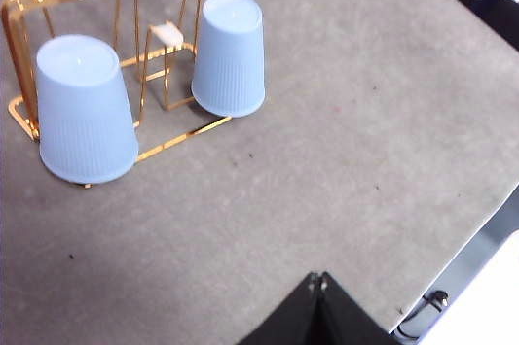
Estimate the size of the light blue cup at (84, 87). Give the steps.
Actual size ≈ 12.9 cm
Edges: (82, 35), (90, 182)
Size in the image = √((90 − 82)² + (182 − 35)²) = 147 px
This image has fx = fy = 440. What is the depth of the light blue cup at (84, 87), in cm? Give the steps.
Depth = focal length × actual size ÷ size in the image = 440 × 12.9 ÷ 147 = 38.6 cm
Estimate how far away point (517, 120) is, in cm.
74.9
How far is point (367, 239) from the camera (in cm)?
52.1
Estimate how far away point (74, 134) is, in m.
0.37
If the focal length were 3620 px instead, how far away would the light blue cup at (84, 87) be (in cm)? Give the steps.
Depth = focal length × actual size ÷ size in the image = 3620 × 12.9 ÷ 147 = 317.7 cm
